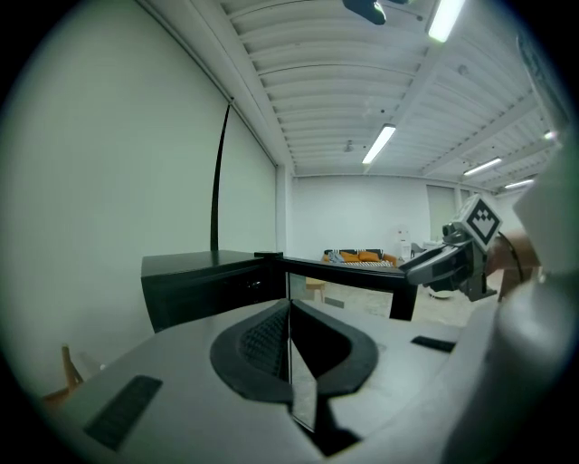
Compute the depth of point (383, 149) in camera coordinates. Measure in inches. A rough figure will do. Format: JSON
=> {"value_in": 95}
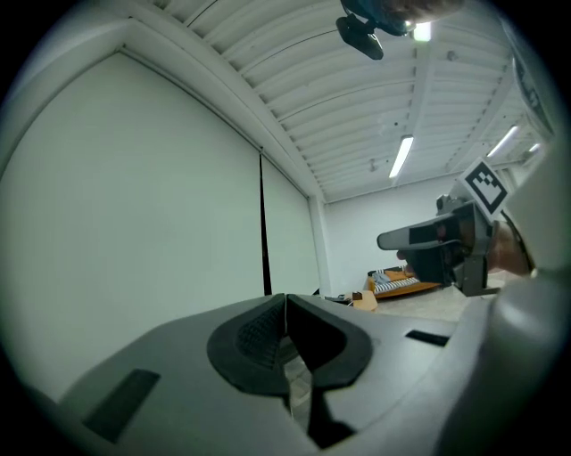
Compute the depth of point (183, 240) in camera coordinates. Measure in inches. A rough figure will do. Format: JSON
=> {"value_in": 25}
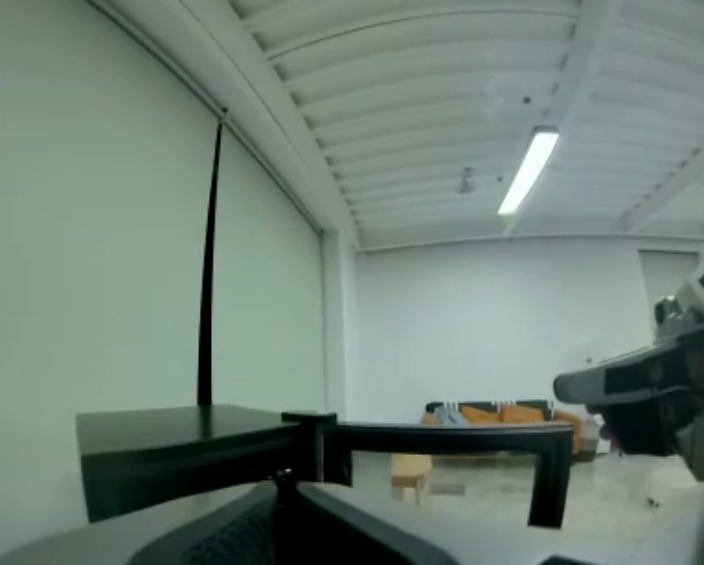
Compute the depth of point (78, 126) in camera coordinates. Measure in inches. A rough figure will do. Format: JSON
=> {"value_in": 24}
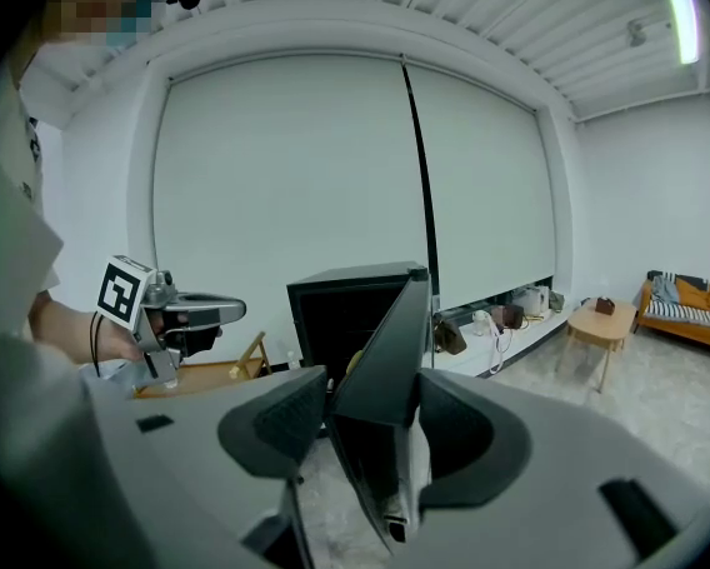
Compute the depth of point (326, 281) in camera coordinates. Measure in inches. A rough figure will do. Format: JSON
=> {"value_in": 20}
